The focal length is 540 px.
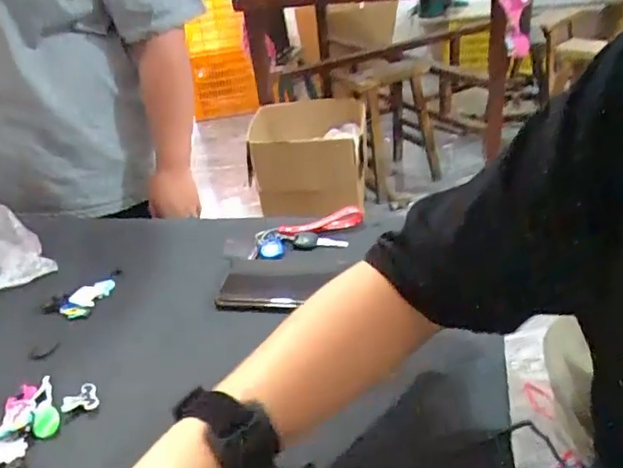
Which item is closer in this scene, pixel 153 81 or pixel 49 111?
pixel 49 111

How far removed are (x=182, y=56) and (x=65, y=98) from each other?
220 mm

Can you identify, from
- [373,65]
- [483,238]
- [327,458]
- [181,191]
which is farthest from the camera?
[373,65]

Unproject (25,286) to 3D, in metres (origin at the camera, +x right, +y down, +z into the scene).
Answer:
(-0.328, 0.060, 0.614)

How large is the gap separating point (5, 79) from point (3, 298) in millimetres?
435

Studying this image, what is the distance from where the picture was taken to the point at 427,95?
2432 millimetres

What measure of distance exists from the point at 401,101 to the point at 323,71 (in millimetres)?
510

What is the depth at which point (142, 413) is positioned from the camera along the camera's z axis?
459 mm

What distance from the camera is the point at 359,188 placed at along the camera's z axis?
225.1 cm

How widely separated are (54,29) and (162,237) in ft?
1.41

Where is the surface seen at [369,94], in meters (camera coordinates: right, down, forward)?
(0.245, -0.590, 2.265)

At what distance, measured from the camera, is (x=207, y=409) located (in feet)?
0.96

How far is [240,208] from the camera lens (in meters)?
2.70

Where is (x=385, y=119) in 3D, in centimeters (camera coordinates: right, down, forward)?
(34.5, -53.6, 250.8)

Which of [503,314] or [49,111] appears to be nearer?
[503,314]

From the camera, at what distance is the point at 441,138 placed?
2622 mm

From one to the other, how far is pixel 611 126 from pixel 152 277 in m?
0.49

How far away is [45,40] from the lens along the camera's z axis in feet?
2.79

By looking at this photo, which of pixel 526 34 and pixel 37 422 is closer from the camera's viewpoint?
pixel 37 422

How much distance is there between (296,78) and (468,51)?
0.88m

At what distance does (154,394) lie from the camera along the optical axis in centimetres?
47.4

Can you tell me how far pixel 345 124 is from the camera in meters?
2.22

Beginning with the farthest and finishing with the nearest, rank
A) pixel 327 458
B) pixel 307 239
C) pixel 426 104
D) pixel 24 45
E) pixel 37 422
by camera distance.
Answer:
pixel 426 104 > pixel 24 45 > pixel 307 239 > pixel 37 422 > pixel 327 458
